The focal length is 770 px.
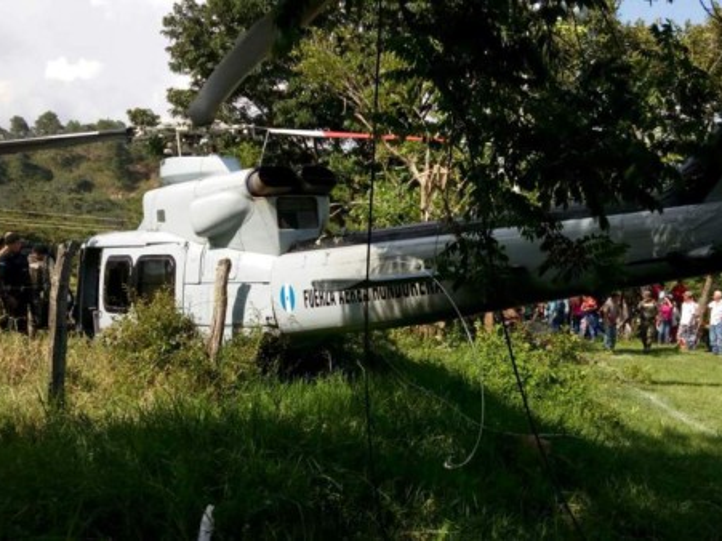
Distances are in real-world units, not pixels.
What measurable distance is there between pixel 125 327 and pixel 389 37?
4.76m

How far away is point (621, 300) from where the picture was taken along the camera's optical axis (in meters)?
19.0

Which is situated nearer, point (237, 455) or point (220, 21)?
point (237, 455)

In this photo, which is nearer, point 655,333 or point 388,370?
point 388,370

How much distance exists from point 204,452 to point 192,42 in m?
22.7

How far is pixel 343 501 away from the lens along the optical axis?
15.2ft

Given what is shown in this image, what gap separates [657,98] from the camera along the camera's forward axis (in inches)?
121

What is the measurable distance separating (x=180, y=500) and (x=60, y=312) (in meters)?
2.06

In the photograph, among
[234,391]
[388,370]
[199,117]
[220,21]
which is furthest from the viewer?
[220,21]

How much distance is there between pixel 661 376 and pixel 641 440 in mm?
5867

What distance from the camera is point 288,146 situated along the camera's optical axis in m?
22.6

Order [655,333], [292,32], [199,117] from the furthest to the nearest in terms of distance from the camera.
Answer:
1. [655,333]
2. [199,117]
3. [292,32]

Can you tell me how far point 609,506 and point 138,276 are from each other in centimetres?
499

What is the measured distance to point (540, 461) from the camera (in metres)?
6.07

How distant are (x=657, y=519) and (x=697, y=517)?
1.24 ft

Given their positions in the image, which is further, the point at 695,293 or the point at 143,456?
the point at 695,293

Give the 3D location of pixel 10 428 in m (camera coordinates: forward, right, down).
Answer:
(4.76, -2.16, 0.97)

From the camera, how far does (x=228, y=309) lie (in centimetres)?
702

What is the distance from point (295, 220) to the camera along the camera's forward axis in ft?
23.9

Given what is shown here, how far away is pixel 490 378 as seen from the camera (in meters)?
8.62

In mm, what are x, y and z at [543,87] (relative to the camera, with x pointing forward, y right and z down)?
(2941, 695, -698)

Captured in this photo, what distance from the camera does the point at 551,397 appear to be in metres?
8.29

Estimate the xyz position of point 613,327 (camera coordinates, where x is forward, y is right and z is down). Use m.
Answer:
(17.35, 5.69, 1.28)
